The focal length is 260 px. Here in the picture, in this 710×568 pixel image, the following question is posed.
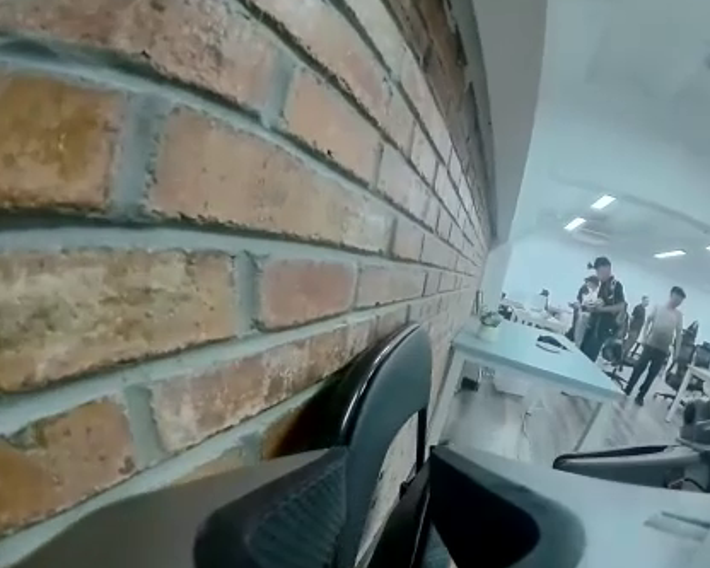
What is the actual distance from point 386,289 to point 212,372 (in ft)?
0.719

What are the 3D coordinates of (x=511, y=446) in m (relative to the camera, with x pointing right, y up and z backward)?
(1.060, -1.105, -1.348)

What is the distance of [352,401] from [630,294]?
6.099m

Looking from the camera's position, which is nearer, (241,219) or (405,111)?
(241,219)

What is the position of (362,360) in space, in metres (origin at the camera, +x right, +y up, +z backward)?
(0.006, -0.068, -0.221)

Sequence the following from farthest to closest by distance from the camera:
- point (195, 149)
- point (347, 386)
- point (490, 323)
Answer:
1. point (490, 323)
2. point (347, 386)
3. point (195, 149)

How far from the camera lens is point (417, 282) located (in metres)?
0.416

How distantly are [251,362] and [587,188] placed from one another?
2.809 m

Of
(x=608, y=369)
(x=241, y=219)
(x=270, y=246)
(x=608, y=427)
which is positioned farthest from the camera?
(x=608, y=369)

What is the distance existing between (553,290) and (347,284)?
208.61 inches

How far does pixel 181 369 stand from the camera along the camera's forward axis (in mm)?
113

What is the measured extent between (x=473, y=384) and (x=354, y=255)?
2.408 meters

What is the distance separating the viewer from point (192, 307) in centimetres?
11.6

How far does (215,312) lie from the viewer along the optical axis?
5.01 inches

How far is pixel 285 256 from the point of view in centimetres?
16.3

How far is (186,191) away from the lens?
10.4 cm

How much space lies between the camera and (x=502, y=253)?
6.638 ft

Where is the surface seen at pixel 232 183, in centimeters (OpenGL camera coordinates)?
(-6.0, 5.0, -12.3)

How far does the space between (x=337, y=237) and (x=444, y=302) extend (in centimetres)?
54.8

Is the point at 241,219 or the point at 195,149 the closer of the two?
the point at 195,149

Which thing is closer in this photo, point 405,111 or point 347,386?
point 347,386

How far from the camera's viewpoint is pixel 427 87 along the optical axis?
0.938ft

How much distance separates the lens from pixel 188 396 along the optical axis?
116 mm
